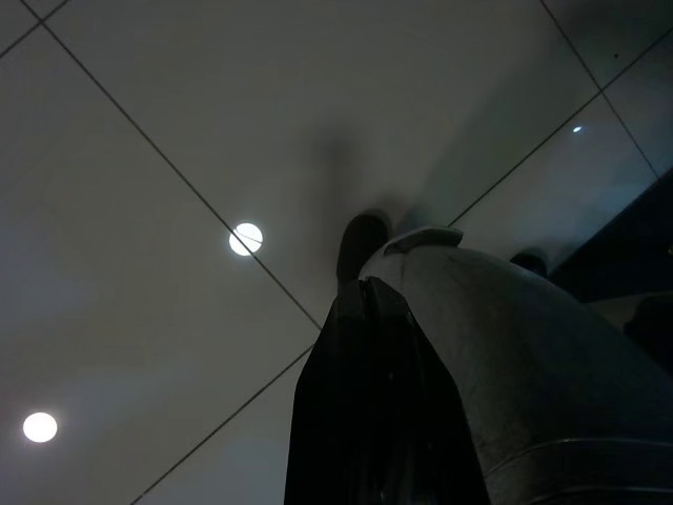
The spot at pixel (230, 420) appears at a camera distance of 65 centimeters.
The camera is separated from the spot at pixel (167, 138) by 59 centimeters.
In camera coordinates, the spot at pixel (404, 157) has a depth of 63 centimeters.
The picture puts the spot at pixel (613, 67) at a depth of 66 centimeters.
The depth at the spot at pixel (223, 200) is 61 centimeters.
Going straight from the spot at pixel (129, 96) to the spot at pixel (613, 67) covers 71 centimeters.
